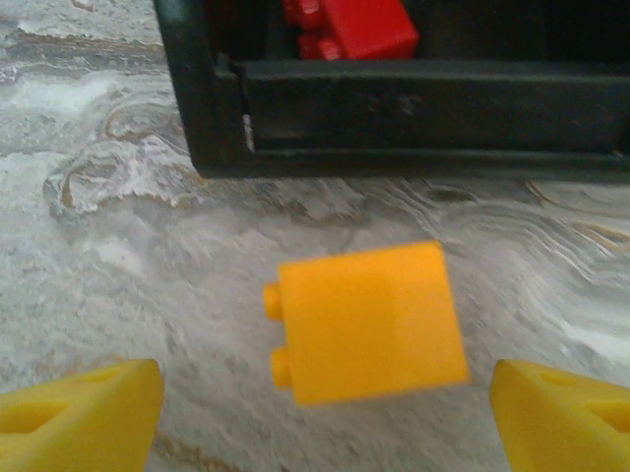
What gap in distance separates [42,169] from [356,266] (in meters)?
0.114

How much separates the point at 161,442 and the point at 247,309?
0.147ft

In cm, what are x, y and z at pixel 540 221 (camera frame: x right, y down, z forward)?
(7.1, -0.5, 12.2)

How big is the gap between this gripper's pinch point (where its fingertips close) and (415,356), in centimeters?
2.3

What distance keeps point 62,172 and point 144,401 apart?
8.7 cm

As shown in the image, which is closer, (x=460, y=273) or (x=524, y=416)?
(x=524, y=416)

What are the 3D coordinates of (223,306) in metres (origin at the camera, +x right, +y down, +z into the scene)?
(-0.029, 0.021, 0.118)

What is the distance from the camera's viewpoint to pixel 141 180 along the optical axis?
12.8 cm

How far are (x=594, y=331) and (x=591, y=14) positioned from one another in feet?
0.305

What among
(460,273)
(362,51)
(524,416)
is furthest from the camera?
(460,273)

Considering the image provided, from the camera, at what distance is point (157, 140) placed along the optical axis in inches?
5.15

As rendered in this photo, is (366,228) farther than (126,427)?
Yes

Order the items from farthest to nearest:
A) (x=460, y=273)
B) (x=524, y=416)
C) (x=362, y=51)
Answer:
(x=460, y=273), (x=362, y=51), (x=524, y=416)

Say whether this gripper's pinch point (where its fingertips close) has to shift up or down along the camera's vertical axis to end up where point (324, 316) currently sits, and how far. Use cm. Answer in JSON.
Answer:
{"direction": "up", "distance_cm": 1.7}

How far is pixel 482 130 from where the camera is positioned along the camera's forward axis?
91 mm

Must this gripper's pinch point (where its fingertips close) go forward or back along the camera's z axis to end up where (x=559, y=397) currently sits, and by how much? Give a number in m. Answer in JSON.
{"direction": "back", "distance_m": 0.024}

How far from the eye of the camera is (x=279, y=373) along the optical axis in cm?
8.7

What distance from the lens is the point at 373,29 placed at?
0.327ft

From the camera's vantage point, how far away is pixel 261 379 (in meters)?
0.113

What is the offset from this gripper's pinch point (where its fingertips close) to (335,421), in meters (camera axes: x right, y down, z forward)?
(0.003, 0.018, 0.018)

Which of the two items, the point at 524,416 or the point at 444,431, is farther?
the point at 444,431

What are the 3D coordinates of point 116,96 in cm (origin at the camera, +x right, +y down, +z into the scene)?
(-7.1, -4.9, 13.5)

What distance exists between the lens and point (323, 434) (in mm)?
110

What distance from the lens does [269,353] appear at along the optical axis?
115 millimetres

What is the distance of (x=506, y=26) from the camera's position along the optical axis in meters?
0.134

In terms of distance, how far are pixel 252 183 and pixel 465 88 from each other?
7.0 cm

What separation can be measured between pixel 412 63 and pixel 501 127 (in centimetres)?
2.6
